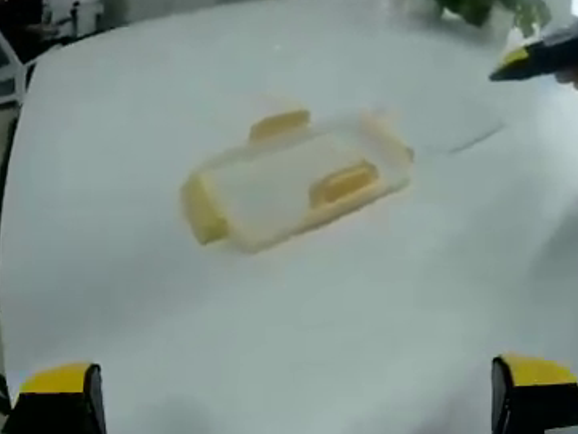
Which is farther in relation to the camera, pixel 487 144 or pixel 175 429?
pixel 487 144

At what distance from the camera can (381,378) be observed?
0.166 metres

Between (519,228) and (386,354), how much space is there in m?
0.171

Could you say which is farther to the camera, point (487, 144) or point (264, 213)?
point (487, 144)

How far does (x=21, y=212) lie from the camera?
253mm

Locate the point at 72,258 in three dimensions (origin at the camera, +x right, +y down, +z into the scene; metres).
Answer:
(-0.165, 0.033, 0.220)

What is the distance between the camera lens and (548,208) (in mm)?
259

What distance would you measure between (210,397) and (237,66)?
0.457 m

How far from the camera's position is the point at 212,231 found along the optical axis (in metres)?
0.240

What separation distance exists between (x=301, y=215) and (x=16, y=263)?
0.241 meters

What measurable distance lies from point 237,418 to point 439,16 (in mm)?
1098

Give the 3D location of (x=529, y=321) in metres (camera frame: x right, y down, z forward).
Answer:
(0.163, 0.073, 0.182)

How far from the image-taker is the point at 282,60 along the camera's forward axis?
1.628 feet

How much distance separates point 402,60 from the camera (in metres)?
0.522

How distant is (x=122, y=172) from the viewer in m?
0.293

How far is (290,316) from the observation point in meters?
0.195

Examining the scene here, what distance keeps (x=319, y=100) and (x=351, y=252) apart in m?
0.231

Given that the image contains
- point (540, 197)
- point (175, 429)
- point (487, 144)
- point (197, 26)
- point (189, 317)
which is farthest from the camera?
point (197, 26)

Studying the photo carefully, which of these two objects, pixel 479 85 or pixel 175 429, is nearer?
pixel 175 429

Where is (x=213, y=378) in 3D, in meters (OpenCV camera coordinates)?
(-0.041, 0.088, 0.166)

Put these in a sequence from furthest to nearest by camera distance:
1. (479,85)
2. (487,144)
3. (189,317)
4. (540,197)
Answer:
(479,85) → (487,144) → (540,197) → (189,317)

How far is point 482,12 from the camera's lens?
658 millimetres

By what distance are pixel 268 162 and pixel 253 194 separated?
1.72 inches
